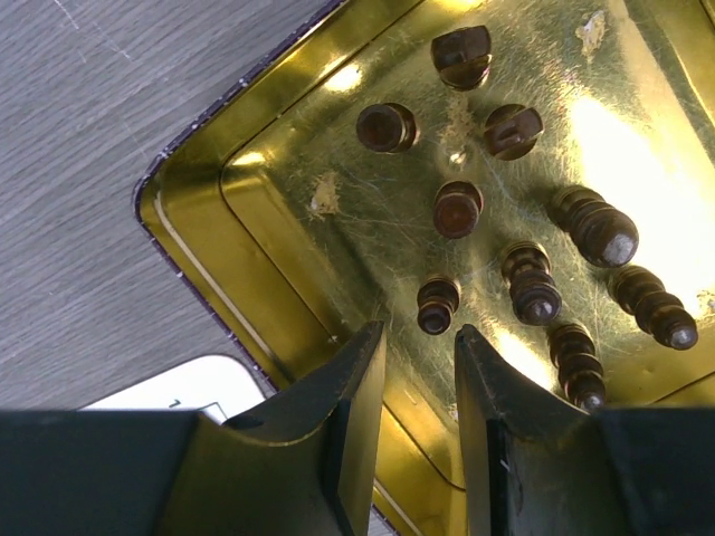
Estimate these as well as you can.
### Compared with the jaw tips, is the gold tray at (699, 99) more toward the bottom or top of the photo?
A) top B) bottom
A

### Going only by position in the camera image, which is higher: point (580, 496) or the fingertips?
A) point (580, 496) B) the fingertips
B

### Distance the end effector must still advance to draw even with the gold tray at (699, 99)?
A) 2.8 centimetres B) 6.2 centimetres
B

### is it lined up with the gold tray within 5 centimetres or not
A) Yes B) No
B

